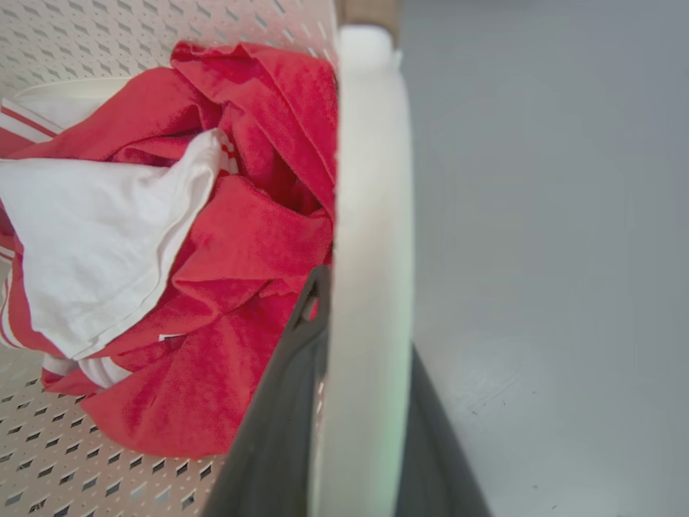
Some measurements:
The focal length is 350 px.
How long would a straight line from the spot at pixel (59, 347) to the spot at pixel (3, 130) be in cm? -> 13.8 cm
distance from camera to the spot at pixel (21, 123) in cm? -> 20.0 cm
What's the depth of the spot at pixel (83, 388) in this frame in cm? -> 19.9 cm
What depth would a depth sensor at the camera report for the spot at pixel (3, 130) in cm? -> 19.7 cm
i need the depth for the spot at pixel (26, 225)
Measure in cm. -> 17.8 cm
